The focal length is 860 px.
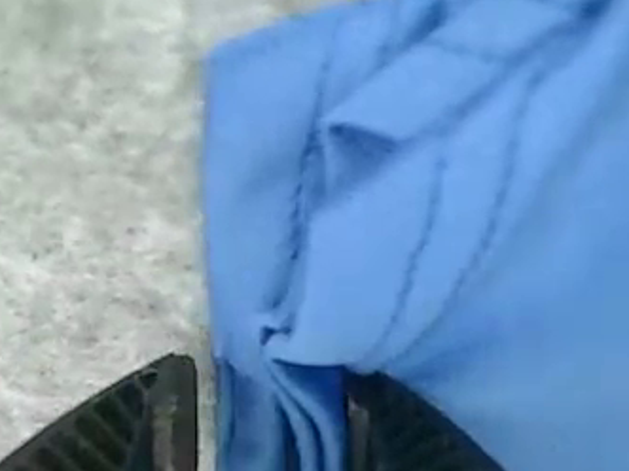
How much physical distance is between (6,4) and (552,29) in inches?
2.39

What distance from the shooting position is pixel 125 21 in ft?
0.323

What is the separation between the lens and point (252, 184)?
0.104m

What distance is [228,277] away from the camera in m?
0.112

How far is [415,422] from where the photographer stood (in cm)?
11.1

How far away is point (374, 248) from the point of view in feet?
0.342

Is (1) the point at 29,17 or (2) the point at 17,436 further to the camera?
(2) the point at 17,436

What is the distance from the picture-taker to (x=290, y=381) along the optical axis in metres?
0.115

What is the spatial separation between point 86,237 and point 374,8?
50 millimetres

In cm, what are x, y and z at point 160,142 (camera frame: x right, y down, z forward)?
(-1.9, -1.2, 10.7)

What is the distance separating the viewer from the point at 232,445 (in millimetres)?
124

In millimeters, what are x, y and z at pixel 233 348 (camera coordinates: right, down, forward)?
(-11, 16, 117)

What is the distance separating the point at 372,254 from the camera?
10.5 centimetres

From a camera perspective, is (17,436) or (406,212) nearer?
(406,212)

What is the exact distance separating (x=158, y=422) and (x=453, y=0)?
0.064 m

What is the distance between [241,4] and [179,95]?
14mm

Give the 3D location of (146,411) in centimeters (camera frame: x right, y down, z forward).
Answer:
(-2.2, 2.3, 11.2)

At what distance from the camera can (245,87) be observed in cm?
9.9

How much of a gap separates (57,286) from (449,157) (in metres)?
0.059

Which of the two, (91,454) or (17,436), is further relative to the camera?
(17,436)

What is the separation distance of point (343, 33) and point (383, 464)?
51mm
